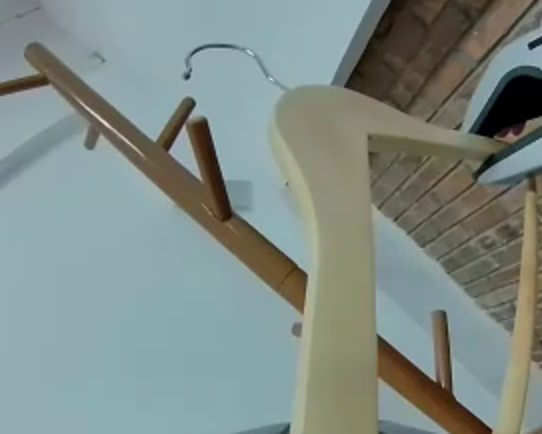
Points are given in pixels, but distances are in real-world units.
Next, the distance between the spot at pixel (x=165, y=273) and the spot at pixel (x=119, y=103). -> around 0.580 m
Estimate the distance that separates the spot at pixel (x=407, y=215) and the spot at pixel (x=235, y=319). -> around 0.552 m
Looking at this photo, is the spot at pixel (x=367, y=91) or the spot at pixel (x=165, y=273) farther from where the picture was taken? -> the spot at pixel (x=165, y=273)
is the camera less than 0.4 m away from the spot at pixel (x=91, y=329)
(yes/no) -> no
